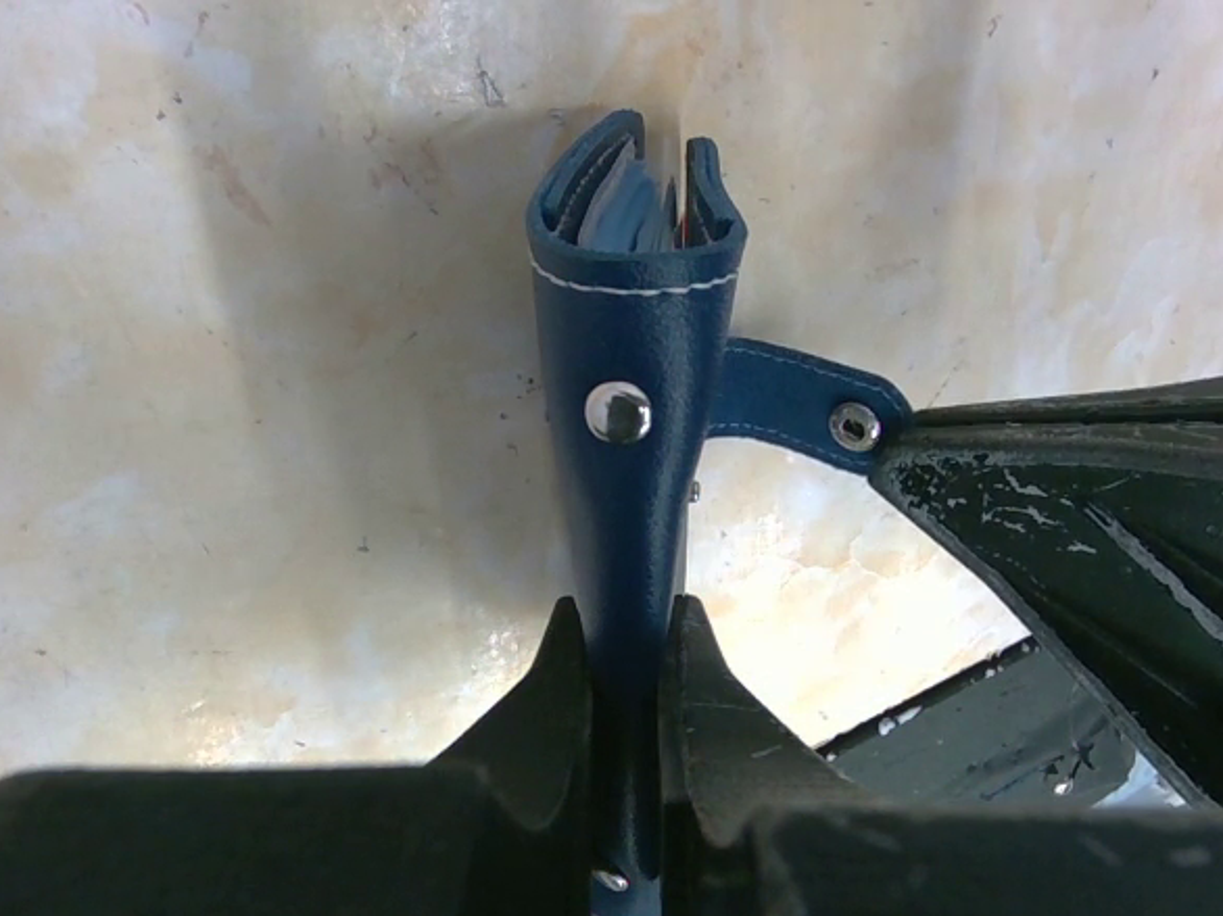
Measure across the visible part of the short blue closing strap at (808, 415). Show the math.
True span: about 1.7 cm
Edge pixels: (800, 452), (823, 359)
Span in the image = sqrt((823 - 800)^2 + (452 - 359)^2) = 96 px
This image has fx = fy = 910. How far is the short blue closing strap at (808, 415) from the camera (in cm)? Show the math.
Distance from the camera = focal length * true span / span in the image = 910 * 1.7 / 96 = 16.1 cm
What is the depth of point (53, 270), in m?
0.113
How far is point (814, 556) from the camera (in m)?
0.220
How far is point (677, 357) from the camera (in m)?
0.088
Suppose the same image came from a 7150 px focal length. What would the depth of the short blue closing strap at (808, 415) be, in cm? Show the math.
Distance from the camera = focal length * true span / span in the image = 7150 * 1.7 / 96 = 126.6 cm
